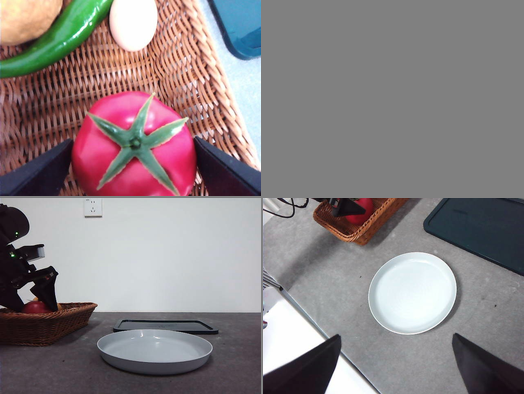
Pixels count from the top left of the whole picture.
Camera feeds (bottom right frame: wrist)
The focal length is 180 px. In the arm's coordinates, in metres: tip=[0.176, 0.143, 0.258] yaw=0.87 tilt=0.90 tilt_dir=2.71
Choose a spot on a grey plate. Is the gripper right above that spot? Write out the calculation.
Grey plate: pixel (412, 292)
Going straight down, the gripper lands at: (439, 372)
Offset right in the image ≈ -0.038 m
Offset up in the image ≈ 0.159 m
Image right, in the arm's axes = (cos(yaw), sin(yaw)) = (cos(0.87), sin(0.87)) = (0.645, 0.764)
Image up, in the arm's axes = (-sin(yaw), cos(yaw)) = (-0.764, 0.645)
Move = offset right × image right + offset up × image up = -0.038 × (0.645, 0.764) + 0.159 × (-0.764, 0.645) = (-0.146, 0.074) m
Goal = tip + move = (0.176, 0.143) + (-0.146, 0.074) = (0.030, 0.217) m
Length of the move = √((-0.146)² + 0.074²) = 0.164 m
Lined up (within 0.02 m)? 0.164 ≥ 0.02, so no
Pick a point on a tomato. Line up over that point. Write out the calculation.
Tomato: pixel (365, 208)
Going straight down, the gripper lands at: (439, 372)
Offset right in the image ≈ -0.138 m
Offset up in the image ≈ 0.381 m
Image right, in the arm's axes = (cos(yaw), sin(yaw)) = (cos(0.87), sin(0.87)) = (0.645, 0.764)
Image up, in the arm's axes = (-sin(yaw), cos(yaw)) = (-0.764, 0.645)
Move = offset right × image right + offset up × image up = -0.138 × (0.645, 0.764) + 0.381 × (-0.764, 0.645) = (-0.380, 0.140) m
Goal = tip + move = (0.176, 0.143) + (-0.380, 0.140) = (-0.204, 0.283) m
Length of the move = √((-0.380)² + 0.140²) = 0.405 m
Lined up already (within 0.02 m)? 0.405 ≥ 0.02, so no
